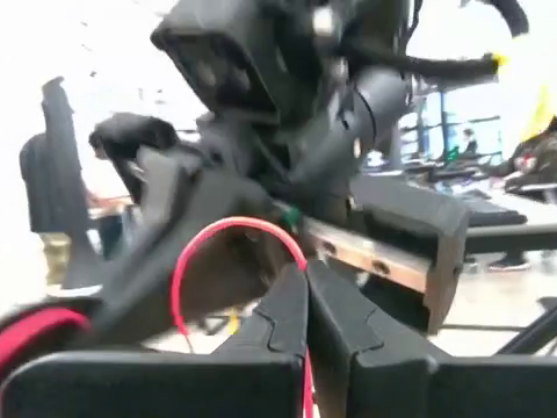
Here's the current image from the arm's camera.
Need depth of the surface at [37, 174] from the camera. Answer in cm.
about 234.6 centimetres

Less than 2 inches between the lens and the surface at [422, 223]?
no

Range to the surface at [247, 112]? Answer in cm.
about 15.7 centimetres

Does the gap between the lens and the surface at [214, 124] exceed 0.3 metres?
no

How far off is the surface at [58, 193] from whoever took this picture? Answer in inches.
about 68.0 inches

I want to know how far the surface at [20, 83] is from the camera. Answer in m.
about 3.420 metres

